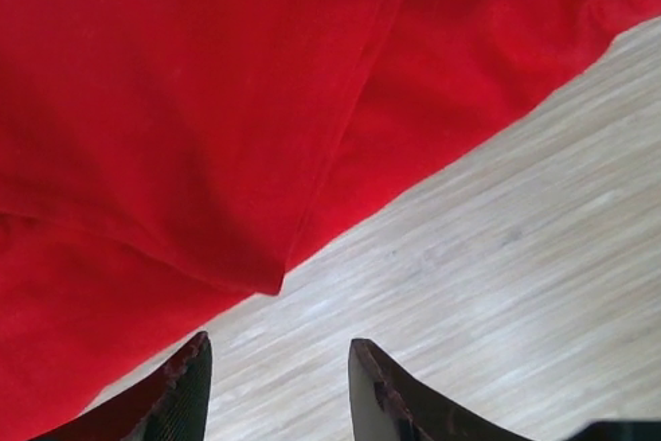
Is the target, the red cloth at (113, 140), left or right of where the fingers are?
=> Left, judging by the image.
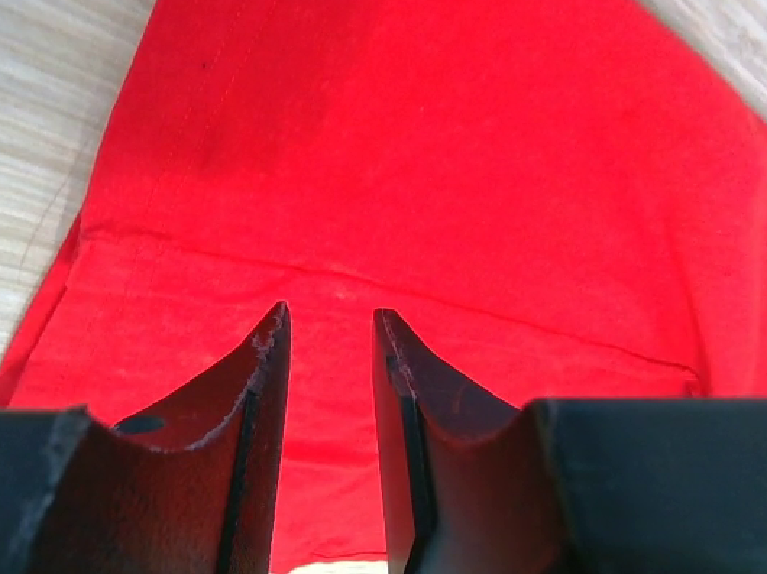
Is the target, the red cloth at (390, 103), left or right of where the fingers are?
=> Right, judging by the image.
